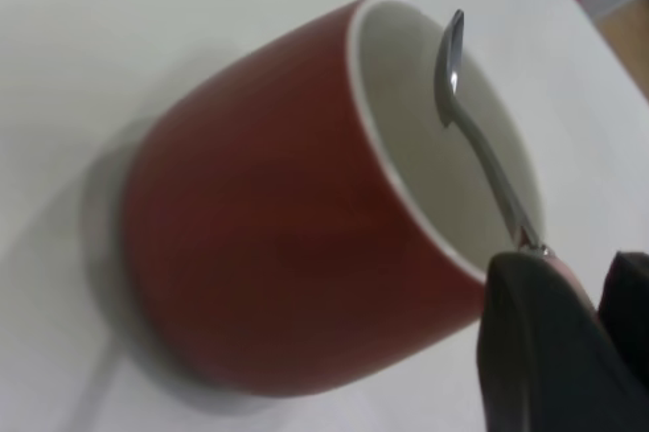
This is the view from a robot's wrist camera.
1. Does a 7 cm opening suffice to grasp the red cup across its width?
No
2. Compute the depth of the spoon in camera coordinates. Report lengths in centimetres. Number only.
22.4
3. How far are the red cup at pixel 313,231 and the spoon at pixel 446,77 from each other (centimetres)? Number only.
7.2
